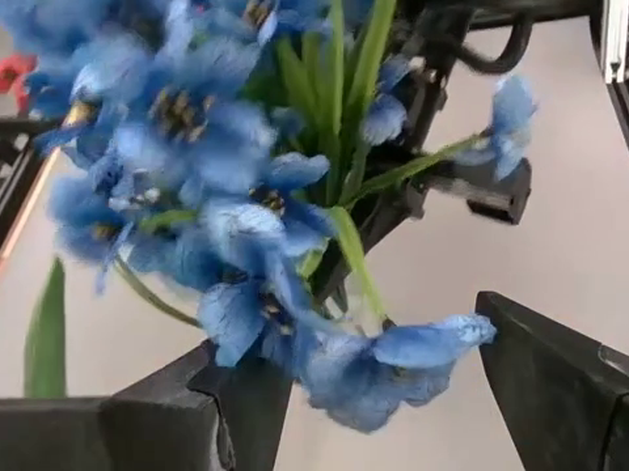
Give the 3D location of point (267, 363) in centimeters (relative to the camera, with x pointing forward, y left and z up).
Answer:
(8.1, 0.9, -2.4)

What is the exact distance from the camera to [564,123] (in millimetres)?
438

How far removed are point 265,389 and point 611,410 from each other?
0.183ft

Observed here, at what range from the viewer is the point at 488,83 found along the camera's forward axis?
1.587ft

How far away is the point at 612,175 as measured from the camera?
397 millimetres

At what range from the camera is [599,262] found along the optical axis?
364mm

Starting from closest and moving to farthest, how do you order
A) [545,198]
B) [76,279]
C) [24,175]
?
1. [545,198]
2. [76,279]
3. [24,175]

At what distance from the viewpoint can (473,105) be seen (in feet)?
1.554

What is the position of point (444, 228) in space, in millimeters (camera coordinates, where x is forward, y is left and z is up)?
(417, -131, 7)

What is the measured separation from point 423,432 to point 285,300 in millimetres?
311

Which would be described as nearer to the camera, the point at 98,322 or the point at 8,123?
the point at 98,322

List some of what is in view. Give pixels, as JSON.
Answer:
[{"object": "lowest blossom", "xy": [381, 366]}, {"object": "blue blossoms", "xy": [226, 196]}]

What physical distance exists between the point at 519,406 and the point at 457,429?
0.291m

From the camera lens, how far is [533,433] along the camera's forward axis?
0.249 feet

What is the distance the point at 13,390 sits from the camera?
448mm

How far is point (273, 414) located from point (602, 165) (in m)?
0.451

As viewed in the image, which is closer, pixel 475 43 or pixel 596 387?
pixel 596 387

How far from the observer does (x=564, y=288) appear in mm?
361
